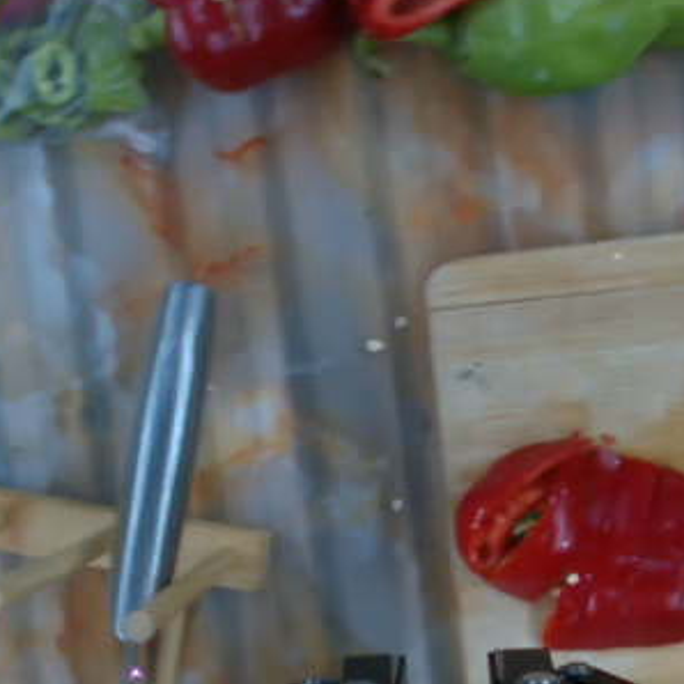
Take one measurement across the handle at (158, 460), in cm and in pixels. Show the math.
True size: about 2.1 cm
Opposite edges: (129, 456), (190, 466)
Size in the image = sqrt((190 - 129)^2 + (466 - 456)^2) = 62 px
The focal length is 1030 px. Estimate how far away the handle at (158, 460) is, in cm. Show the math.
Depth = focal length * true size / size in the image = 1030 * 2.1 / 62 = 34.9 cm
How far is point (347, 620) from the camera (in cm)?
40.1
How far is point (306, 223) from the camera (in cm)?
39.8
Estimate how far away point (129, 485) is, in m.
0.36
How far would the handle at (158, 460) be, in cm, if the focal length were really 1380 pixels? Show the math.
Depth = focal length * true size / size in the image = 1380 * 2.1 / 62 = 46.7 cm
